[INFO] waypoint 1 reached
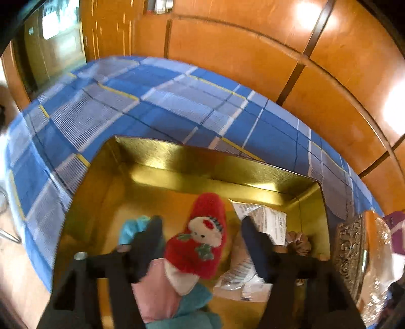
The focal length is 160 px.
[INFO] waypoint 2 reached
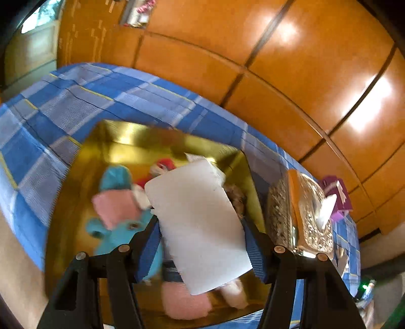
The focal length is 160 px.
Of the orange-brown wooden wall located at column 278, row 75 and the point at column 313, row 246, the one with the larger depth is the orange-brown wooden wall located at column 278, row 75.
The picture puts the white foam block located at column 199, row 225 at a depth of 10.8 centimeters.
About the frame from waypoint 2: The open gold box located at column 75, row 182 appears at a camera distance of 16.7 centimeters.
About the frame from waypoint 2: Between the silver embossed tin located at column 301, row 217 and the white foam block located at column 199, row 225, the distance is 17.3 centimeters.
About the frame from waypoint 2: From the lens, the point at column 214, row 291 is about 17.7 centimeters away.
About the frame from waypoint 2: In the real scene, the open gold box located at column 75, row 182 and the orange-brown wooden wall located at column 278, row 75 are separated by 55.7 centimeters, point to point.
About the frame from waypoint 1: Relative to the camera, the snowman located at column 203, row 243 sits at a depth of 11.6 centimeters.
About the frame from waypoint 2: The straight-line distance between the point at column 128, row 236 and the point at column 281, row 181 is 27.0 centimeters.
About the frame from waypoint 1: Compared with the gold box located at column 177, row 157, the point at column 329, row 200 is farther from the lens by 4.4 centimeters.
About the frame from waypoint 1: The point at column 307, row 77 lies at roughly 25.2 centimeters from the camera.
